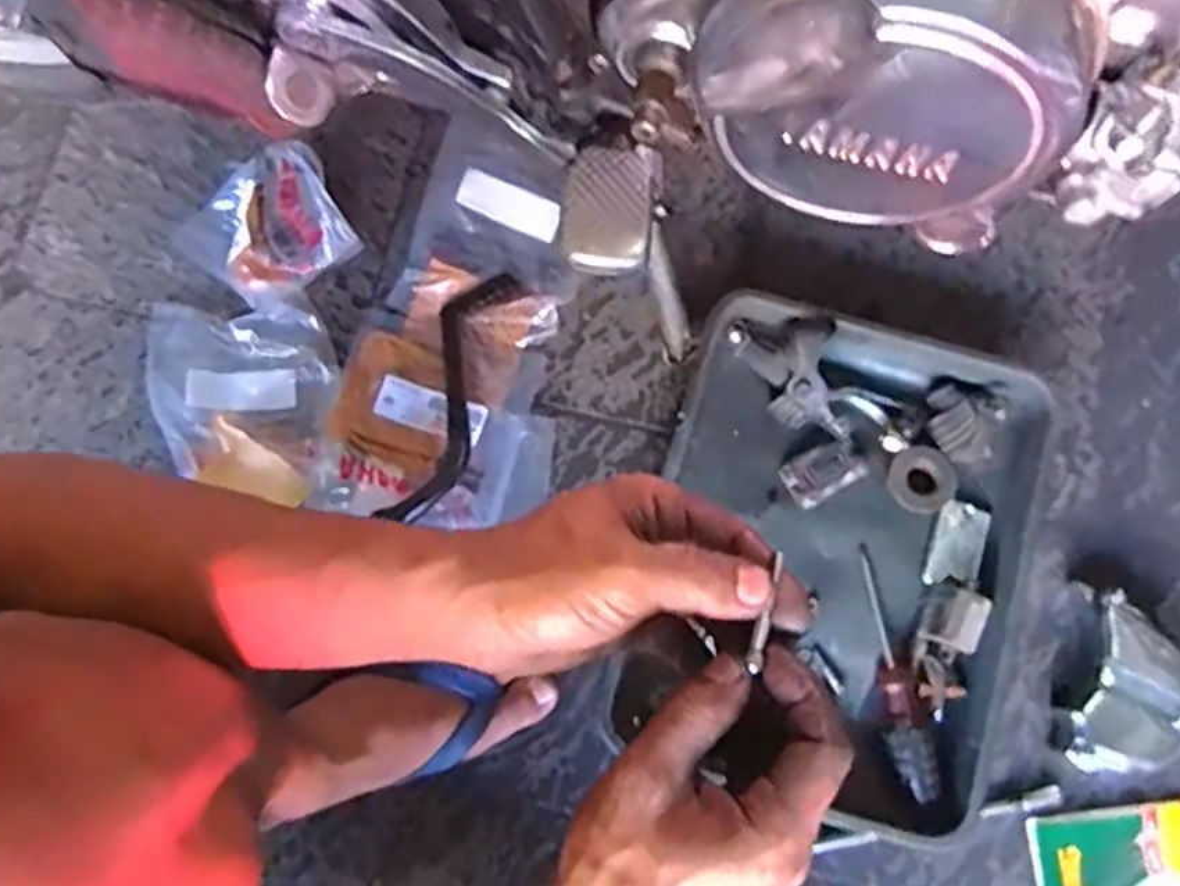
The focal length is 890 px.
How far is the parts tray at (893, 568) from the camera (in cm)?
67.1
